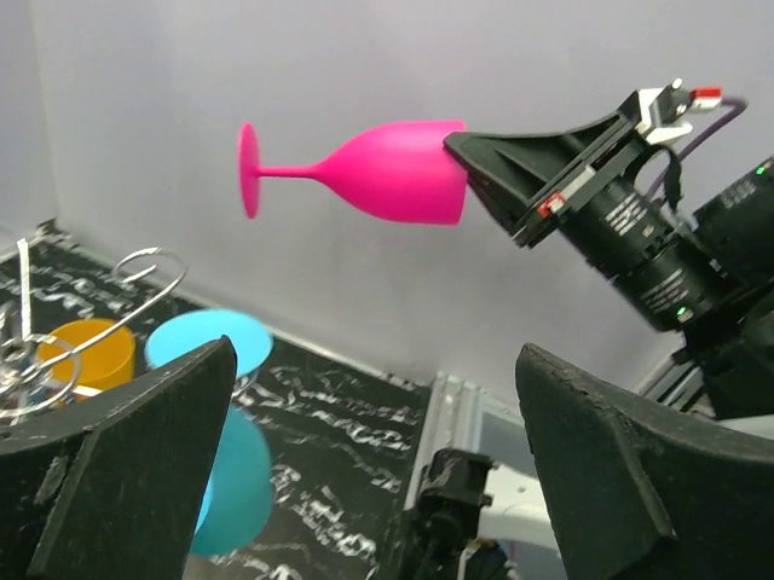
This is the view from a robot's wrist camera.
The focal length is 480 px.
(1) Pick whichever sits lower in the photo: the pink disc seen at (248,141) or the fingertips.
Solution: the fingertips
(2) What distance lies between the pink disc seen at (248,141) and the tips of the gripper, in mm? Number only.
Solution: 266
